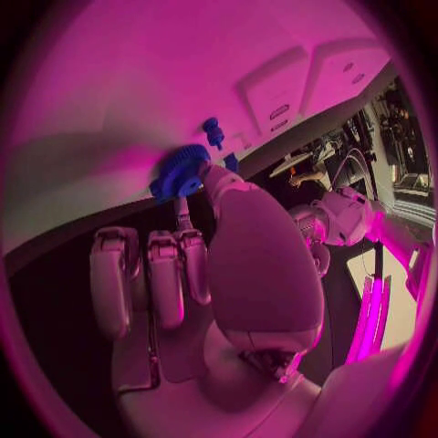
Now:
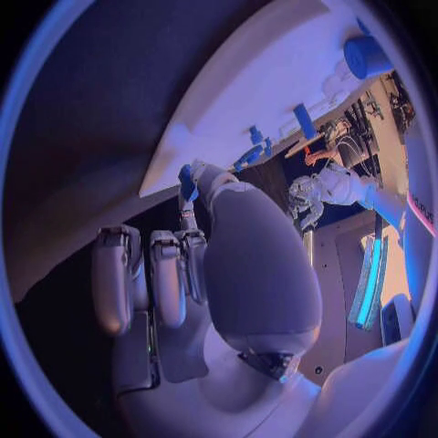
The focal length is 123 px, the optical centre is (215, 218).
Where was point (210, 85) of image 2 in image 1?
out of view
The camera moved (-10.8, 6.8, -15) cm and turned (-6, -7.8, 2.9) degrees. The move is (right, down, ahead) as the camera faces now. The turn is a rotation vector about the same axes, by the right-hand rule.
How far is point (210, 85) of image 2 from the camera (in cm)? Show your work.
Same point in image 1: out of view, so can't triangulate
Depth by eye ≈ 5.5 cm
